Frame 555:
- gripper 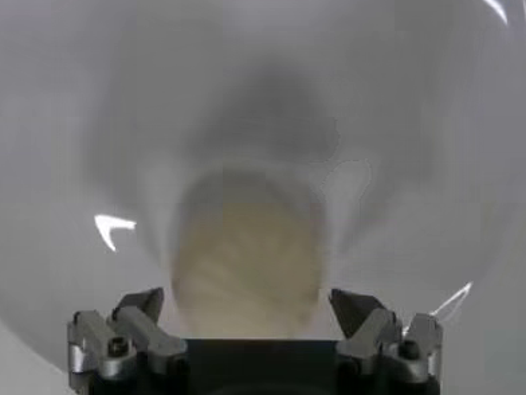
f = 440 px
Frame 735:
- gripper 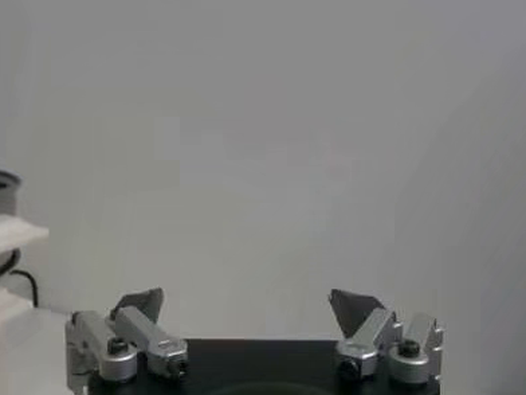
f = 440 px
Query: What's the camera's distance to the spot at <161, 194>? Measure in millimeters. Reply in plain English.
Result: The distance from the camera to the spot at <161, 194> is 594 mm.
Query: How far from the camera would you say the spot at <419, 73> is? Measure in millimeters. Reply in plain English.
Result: The spot at <419, 73> sits 534 mm from the camera.
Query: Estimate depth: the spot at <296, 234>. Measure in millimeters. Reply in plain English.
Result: The spot at <296, 234> has a depth from the camera of 576 mm.
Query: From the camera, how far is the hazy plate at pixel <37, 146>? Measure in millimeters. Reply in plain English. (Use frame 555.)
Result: Looking through the camera, the hazy plate at pixel <37, 146> is about 225 mm away.
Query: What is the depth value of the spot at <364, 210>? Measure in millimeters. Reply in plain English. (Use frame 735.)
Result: Seen from the camera, the spot at <364, 210> lies at a depth of 561 mm.
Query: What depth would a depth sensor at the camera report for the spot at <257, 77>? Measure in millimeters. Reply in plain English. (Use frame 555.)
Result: The distance from the camera to the spot at <257, 77> is 238 mm.
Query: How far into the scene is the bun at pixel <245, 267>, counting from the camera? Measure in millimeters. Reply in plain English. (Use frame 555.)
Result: From the lens, the bun at pixel <245, 267> is about 254 mm away.
